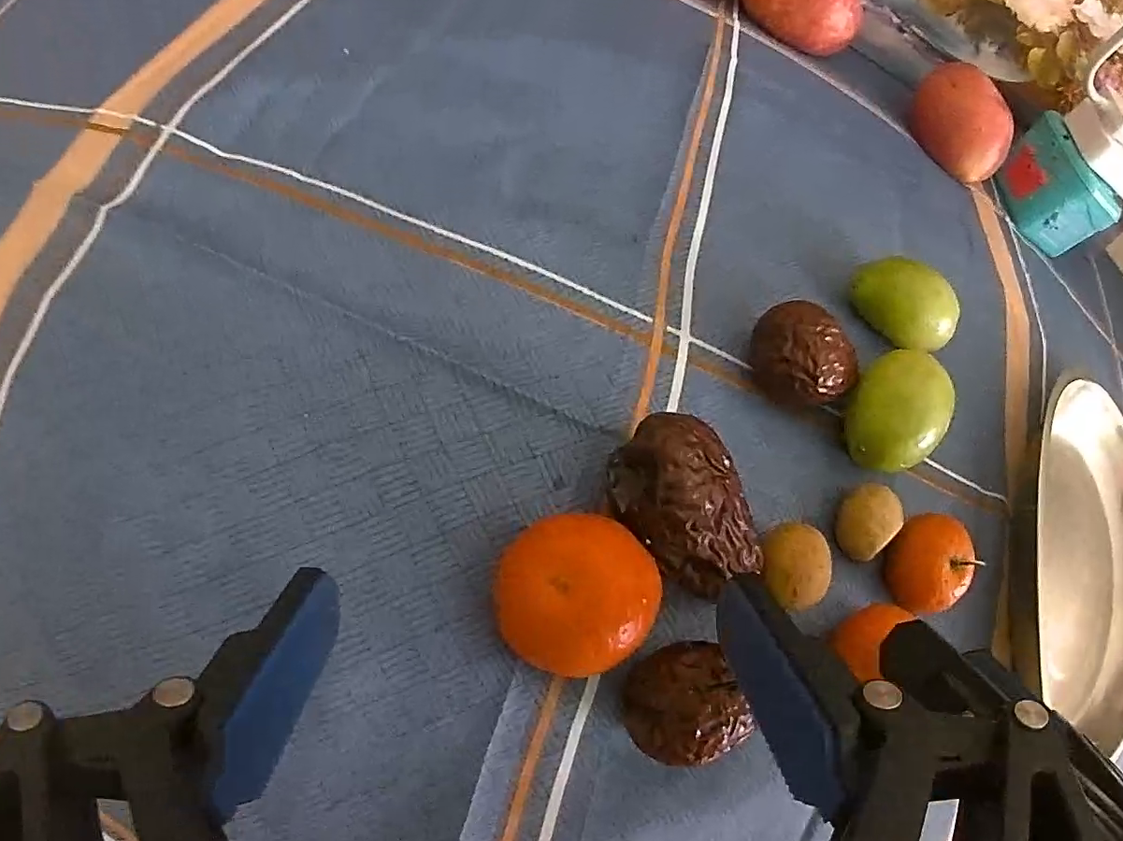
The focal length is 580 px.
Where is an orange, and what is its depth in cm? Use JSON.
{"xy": [578, 588], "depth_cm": 12.1}
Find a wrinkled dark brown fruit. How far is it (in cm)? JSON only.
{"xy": [687, 715], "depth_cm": 12.0}
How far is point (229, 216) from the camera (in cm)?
16.0
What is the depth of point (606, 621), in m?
0.120
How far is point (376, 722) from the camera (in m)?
0.127
